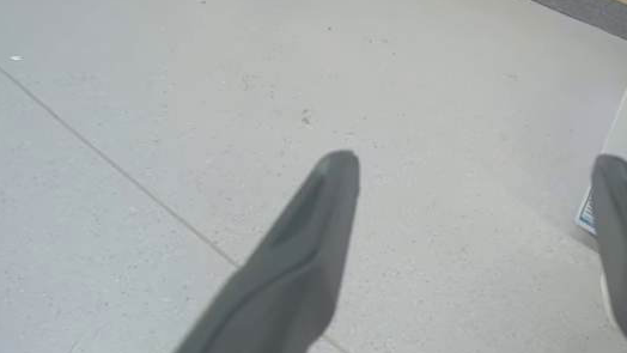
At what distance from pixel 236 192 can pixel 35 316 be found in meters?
0.237

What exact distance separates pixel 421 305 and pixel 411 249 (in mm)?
81

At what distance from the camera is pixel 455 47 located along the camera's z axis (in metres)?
1.101

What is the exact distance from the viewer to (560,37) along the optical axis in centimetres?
116.1

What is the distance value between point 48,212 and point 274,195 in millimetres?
238

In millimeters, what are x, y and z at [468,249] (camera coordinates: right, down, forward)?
(185, 93, 721)

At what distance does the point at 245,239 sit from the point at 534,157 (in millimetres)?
426

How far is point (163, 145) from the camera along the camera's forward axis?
2.792 ft

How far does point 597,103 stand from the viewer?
0.969 meters

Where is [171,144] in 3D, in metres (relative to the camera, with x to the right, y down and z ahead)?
(-0.179, -0.045, 0.855)

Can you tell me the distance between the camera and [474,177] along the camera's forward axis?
0.821 m

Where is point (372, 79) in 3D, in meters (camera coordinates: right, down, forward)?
(0.095, -0.162, 1.007)

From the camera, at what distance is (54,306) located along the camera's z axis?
2.184 feet

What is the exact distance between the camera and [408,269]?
700mm

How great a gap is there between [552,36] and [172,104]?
755 mm

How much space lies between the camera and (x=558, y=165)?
0.835m

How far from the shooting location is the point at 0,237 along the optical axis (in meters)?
0.731

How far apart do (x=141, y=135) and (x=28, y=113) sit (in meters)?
0.151
